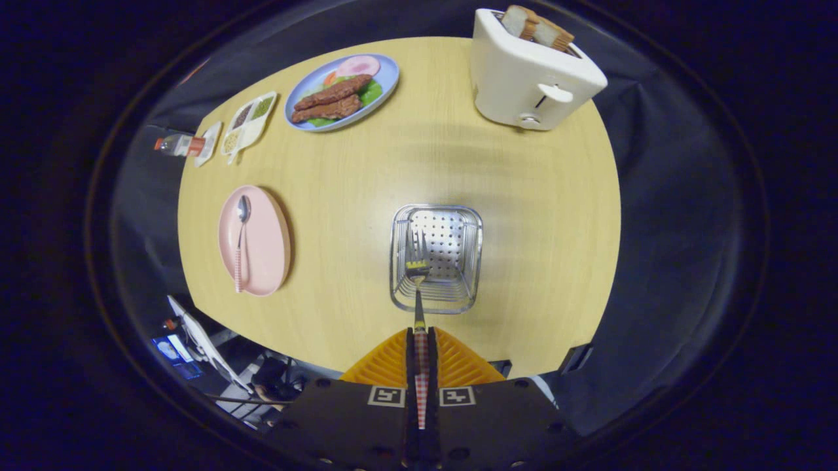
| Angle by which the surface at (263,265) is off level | 1° |
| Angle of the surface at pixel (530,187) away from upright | 90° |
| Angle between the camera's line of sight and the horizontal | 82° |
